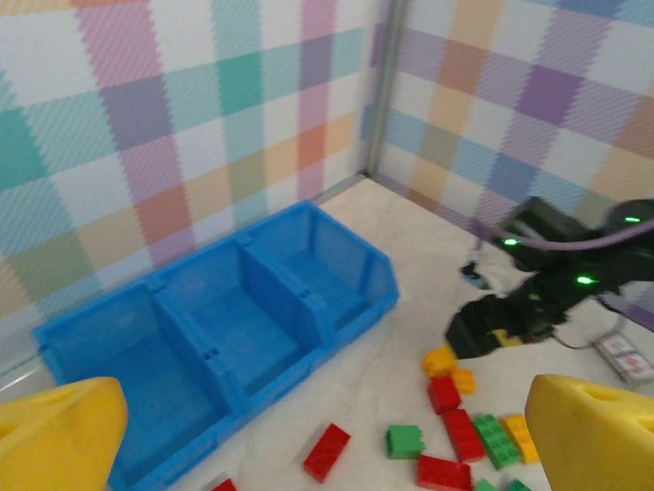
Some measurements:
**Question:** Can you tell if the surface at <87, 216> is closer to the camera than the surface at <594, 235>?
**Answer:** No.

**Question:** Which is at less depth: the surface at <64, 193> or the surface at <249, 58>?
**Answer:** The nearer one is the surface at <64, 193>.

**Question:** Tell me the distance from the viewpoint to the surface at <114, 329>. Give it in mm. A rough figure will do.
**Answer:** Roughly 565 millimeters.

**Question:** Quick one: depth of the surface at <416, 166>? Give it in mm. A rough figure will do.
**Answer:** About 979 millimeters.

